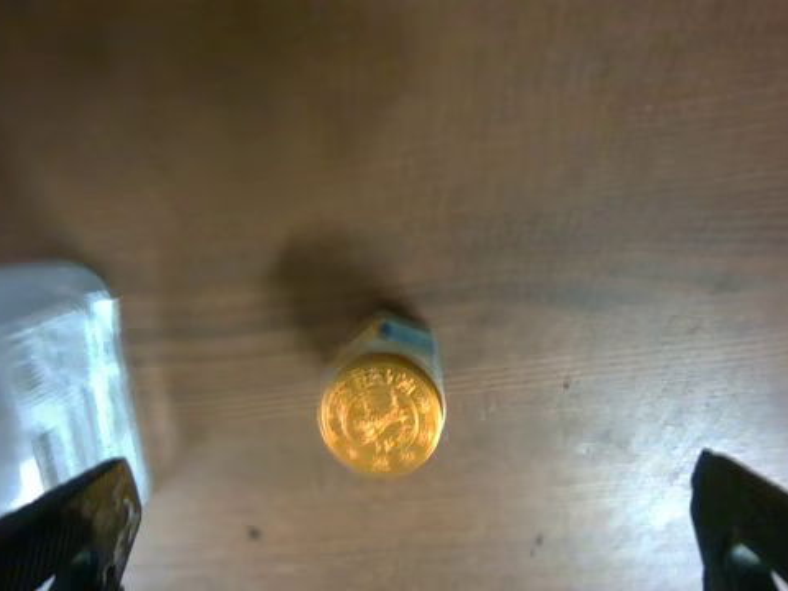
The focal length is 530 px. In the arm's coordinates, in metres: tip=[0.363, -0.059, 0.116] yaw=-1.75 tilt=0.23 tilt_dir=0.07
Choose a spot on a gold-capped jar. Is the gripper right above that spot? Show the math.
Gold-capped jar: pixel (383, 407)
Spot straight below the gripper: (409, 356)
Error right in the image ≈ -0.008 m
Error up in the image ≈ -0.015 m
Image right, in the arm's axes = (cos(yaw), sin(yaw)) = (cos(-1.75), sin(-1.75)) = (-0.178, -0.984)
Image up, in the arm's axes = (-sin(yaw), cos(yaw)) = (0.984, -0.178)
Move = error right * image right + error up * image up = -0.008 * (-0.178, -0.984) + (-0.015) * (0.984, -0.178) = (-0.013, 0.011) m
Target = tip + move = (0.363, -0.059) + (-0.013, 0.011) = (0.350, -0.048) m
Distance to move = sqrt((-0.013)^2 + 0.011^2) = 0.017 m
Lined up (within 0.02 m)? 0.017 < 0.02, so yes
